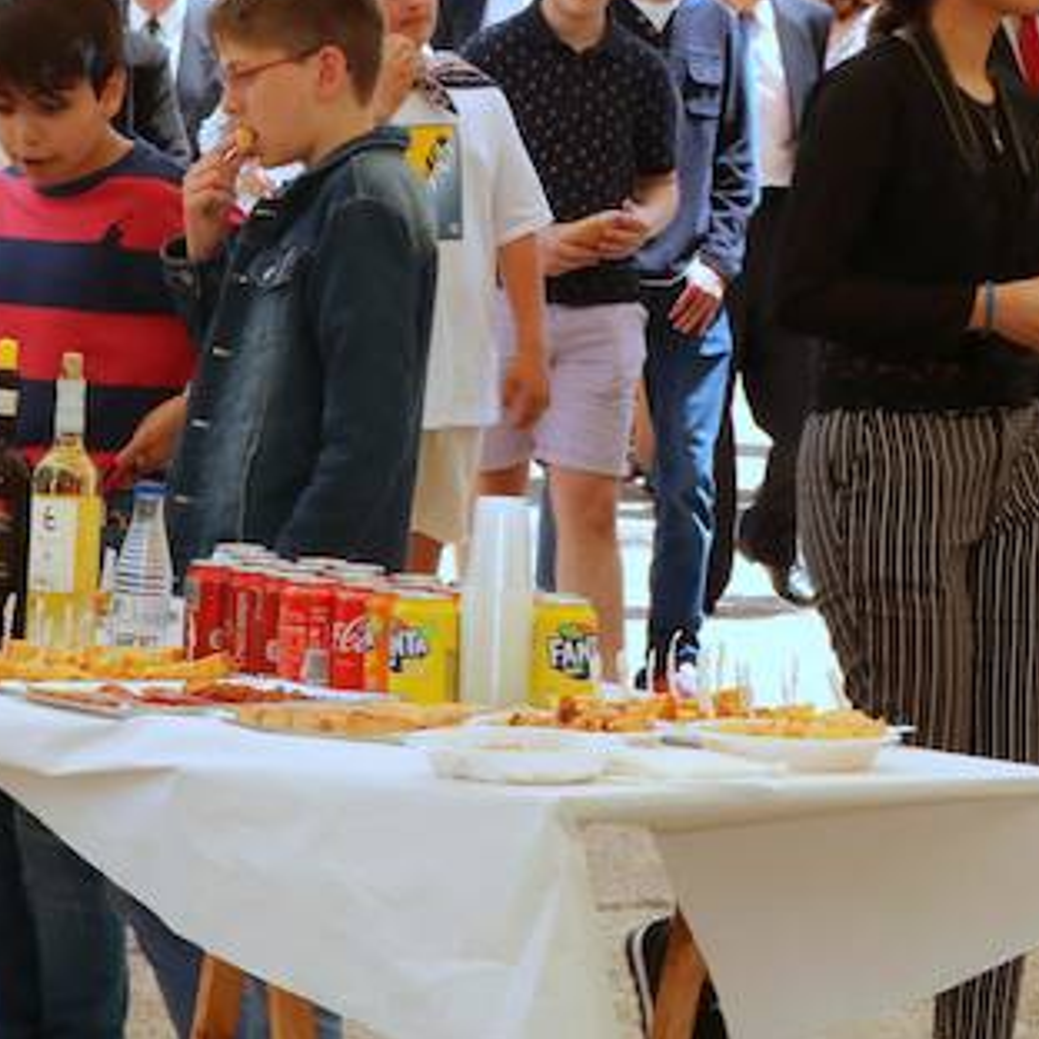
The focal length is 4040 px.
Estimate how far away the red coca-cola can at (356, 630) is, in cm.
485.2
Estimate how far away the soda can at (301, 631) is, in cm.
491.0
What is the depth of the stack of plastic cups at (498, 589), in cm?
477.0
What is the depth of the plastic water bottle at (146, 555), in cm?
525.8
